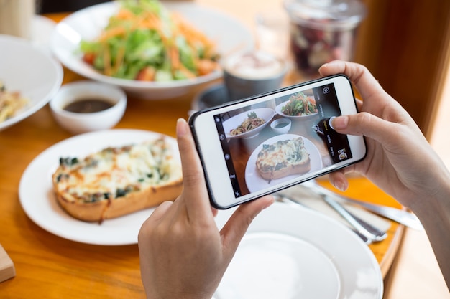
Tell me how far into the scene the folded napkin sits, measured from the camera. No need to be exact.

81 cm

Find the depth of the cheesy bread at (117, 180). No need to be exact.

80 cm

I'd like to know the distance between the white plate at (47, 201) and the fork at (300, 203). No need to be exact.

28 cm

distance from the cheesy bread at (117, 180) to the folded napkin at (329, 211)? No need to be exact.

24 cm

